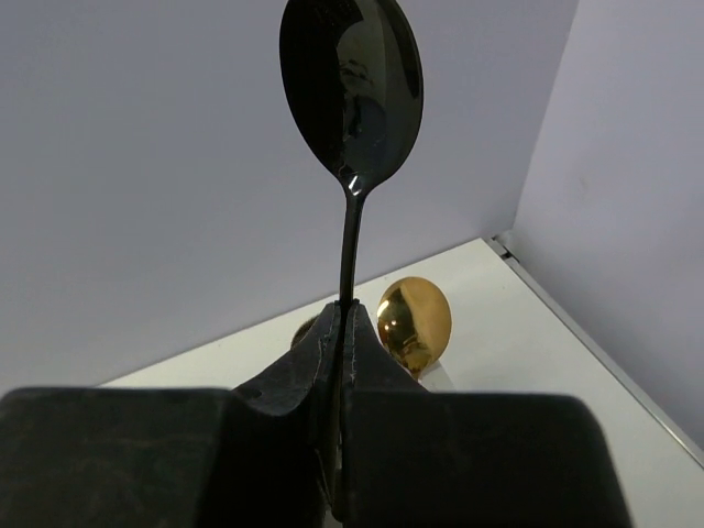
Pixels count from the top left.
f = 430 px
> Which sits closer to the camera, the gold spoon seen at 414,318 or the black spoon seen at 349,89, in this frame? Reply in plain English.
It looks like the black spoon is nearer.
> Which is nearer in depth, the point at 182,455 or the point at 641,422? Reply in plain English.
Pretty sure it's the point at 182,455.
> Need to know the nearer one: the point at 494,340 or the point at 234,138. Reply in plain English.
The point at 234,138, by the look of it.
> Work out which of the point at 180,105 and the point at 480,303 is closer to the camera. Reply in plain English.
The closer one is the point at 180,105.
> The point at 473,70 is how far from the camera? Answer in centimetres. Round it. Reply in plain English.
The point at 473,70 sits about 32 centimetres away.
